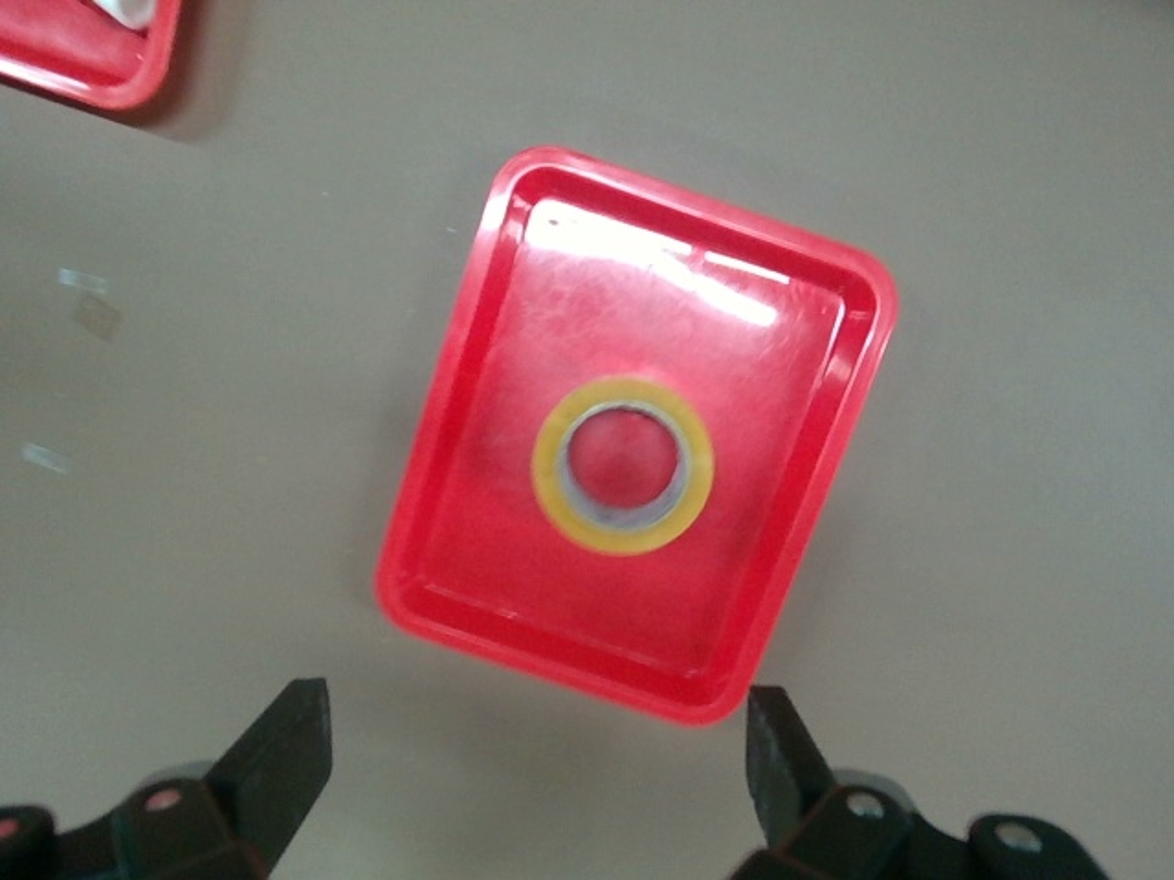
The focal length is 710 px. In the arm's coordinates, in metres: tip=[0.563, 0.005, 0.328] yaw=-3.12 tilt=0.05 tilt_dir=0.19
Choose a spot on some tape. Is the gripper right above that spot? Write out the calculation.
Tape: pixel (551, 466)
Spot straight below the gripper: (593, 470)
Gap right in the picture ≈ -0.028 m
Gap up in the picture ≈ 0.005 m
Picture right, in the arm's axes = (cos(yaw), sin(yaw)) = (cos(-3.12), sin(-3.12)) = (-1.000, -0.022)
Picture up, in the arm's axes = (-sin(yaw), cos(yaw)) = (0.022, -1.000)
Move = gap right × picture right + gap up × picture up = -0.028 × (-1.000, -0.022) + 0.005 × (0.022, -1.000) = (0.028, -0.004) m
New position = tip + move = (0.563, 0.005) + (0.028, -0.004) = (0.591, 0.001) m
Length of the move = √(0.028² + (-0.004)²) = 0.028 m
Lined up (within 0.02 m)? 0.028 ≥ 0.02, so no
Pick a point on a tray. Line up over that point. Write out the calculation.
Tray: pixel (532, 626)
Spot straight below the gripper: (593, 470)
Gap right in the picture ≈ -0.045 m
Gap up in the picture ≈ -0.113 m
Picture right, in the arm's axes = (cos(yaw), sin(yaw)) = (cos(-3.12), sin(-3.12)) = (-1.000, -0.022)
Picture up, in the arm's axes = (-sin(yaw), cos(yaw)) = (0.022, -1.000)
Move = gap right × picture right + gap up × picture up = -0.045 × (-1.000, -0.022) + (-0.113) × (0.022, -1.000) = (0.043, 0.114) m
New position = tip + move = (0.563, 0.005) + (0.043, 0.114) = (0.606, 0.119) m
Length of the move = √(0.043² + 0.114²) = 0.122 m
Lined up to begin with (within 0.02 m)? 0.122 ≥ 0.02, so no
